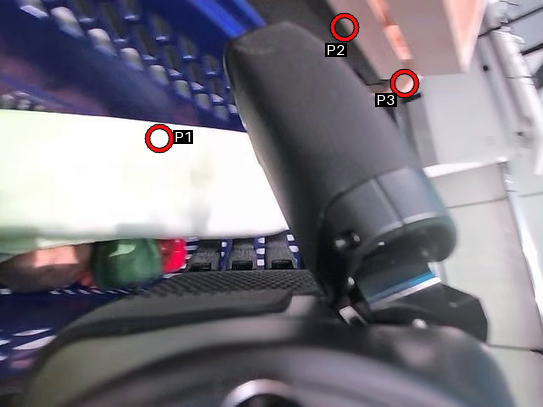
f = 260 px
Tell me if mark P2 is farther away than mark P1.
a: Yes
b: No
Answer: a: Yes
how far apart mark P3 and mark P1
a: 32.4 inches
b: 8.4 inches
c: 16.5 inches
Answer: c: 16.5 inches
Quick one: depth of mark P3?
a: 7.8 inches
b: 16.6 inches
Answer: b: 16.6 inches
